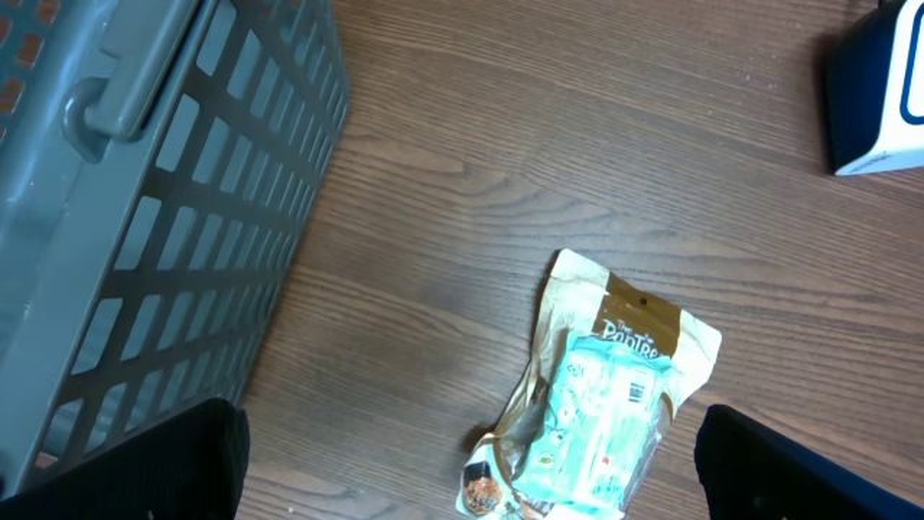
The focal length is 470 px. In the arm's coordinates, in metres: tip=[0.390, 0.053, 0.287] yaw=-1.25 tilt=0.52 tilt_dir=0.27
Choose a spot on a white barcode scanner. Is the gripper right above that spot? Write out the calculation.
White barcode scanner: at (874, 74)
Going straight down, the gripper lands at: (452, 325)
Error right in the image ≈ 0.309 m
Error up in the image ≈ 0.190 m
Image right, in the arm's axes = (cos(yaw), sin(yaw)) = (cos(-1.25), sin(-1.25)) = (0.315, -0.949)
Image up, in the arm's axes = (-sin(yaw), cos(yaw)) = (0.949, 0.315)
Move = error right × image right + error up × image up = 0.309 × (0.315, -0.949) + 0.190 × (0.949, 0.315) = (0.278, -0.233) m
Target = tip + move = (0.390, 0.053) + (0.278, -0.233) = (0.668, -0.180) m
Distance to move = √(0.278² + (-0.233)²) = 0.363 m
Lined up (within 0.02 m)? 0.363 ≥ 0.02, so no
